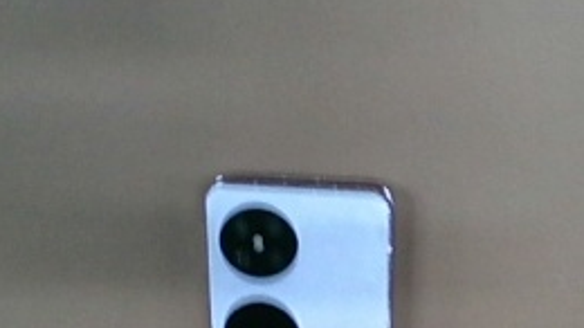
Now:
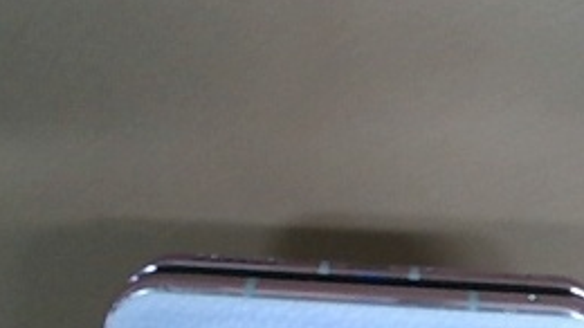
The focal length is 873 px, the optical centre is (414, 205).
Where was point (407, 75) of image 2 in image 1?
[407, 13]
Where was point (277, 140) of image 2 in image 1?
[344, 42]
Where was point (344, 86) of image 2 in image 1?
[377, 17]
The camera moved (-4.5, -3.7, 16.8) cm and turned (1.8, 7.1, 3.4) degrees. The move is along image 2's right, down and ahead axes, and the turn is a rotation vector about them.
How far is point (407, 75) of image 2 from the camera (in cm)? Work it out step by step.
Same point in image 1: (407, 13)
Lens distortion: small
Corrected for the turn = (407, 13) rotated by (-1.8, -7.1, -3.4) degrees = (288, 44)
Parallax in x = 288 − 407 = -119 px
Pixels from centre = 288 − 414 = -126 px
Depth = (focal length × move right − pixels from centre × move ahead) ÷ parallax = (873 × (-4.5) − (-126) × 16.8) ÷ (-119) = (-3928.5 − (-2116.8)) ÷ (-119) = -1811.7 ÷ (-119) = 15.2 cm
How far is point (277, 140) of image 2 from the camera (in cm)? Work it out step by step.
Same point in image 1: (344, 42)
Lens distortion: small
Corrected for the turn = (344, 42) rotated by (-1.8, -7.1, -3.4) degrees = (225, 75)
Parallax in y = 75 − 140 = -65 px
Pixels from centre = 75 − 205 = -130 px
Depth = (focal length × move down − pixels from centre × move ahead) ÷ parallax = (873 × (-3.7) − (-130) × 16.8) ÷ (-65) = (-3230.1 − (-2184)) ÷ (-65) = -1046.1 ÷ (-65) = 16.1 cm
